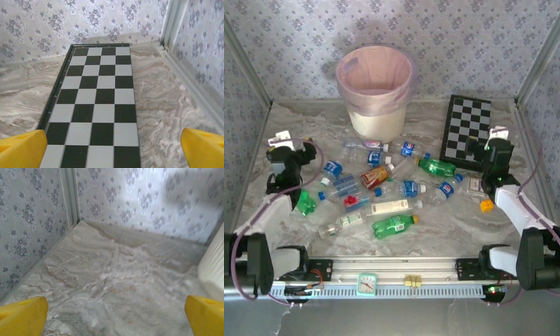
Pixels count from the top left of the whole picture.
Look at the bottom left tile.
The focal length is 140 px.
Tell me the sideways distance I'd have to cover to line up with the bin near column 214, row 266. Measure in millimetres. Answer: Roughly 208 millimetres right for the bin near column 214, row 266.
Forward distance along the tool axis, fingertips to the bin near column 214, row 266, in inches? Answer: It's 7.0 inches.
